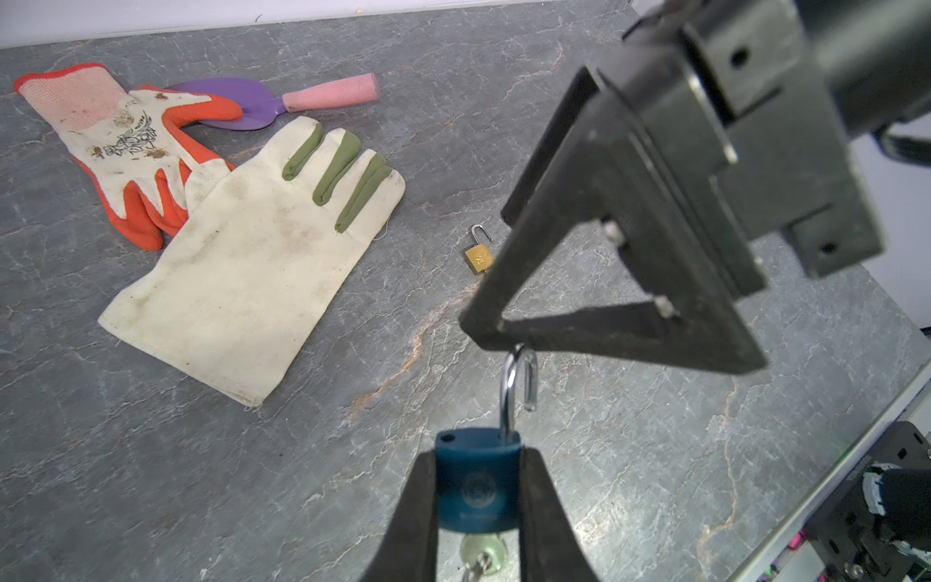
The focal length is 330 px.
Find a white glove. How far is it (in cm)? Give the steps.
Pixel: (224, 310)
Edges: (177, 367), (336, 129)
Apparent span = sqrt((336 - 177)^2 + (367 - 129)^2) = 286 px
Actual span ≈ 24.8 cm
Depth = focal length * actual span / apparent span = 330 * 24.8 / 286 = 28.6 cm
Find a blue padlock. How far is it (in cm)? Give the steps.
Pixel: (476, 453)
Edges: (442, 431), (521, 443)
Apparent span = sqrt((521 - 442)^2 + (443 - 431)^2) = 80 px
Actual span ≈ 2.3 cm
Depth = focal length * actual span / apparent span = 330 * 2.3 / 80 = 9.5 cm
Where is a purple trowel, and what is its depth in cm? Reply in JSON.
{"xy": [357, 89], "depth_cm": 35.4}
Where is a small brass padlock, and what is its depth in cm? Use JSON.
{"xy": [480, 257], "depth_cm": 32.8}
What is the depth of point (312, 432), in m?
0.252
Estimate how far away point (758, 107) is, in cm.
6.3
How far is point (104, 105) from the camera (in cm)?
30.6
